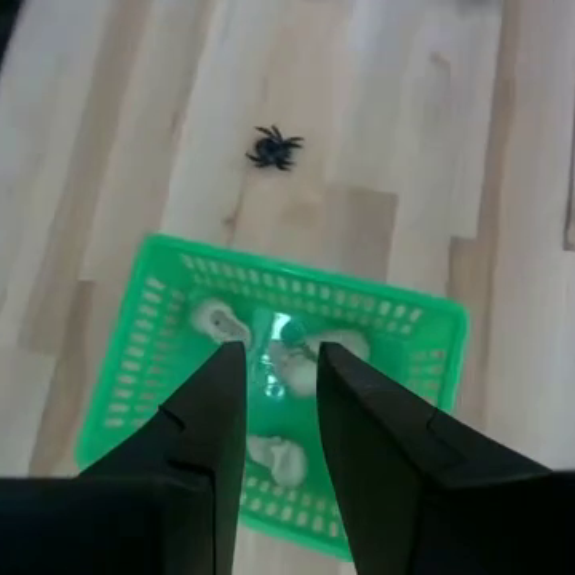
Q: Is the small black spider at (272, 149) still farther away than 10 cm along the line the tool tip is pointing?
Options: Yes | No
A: Yes
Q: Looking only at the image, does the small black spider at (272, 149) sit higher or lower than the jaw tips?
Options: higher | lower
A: higher
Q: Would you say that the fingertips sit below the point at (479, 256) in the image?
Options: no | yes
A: yes
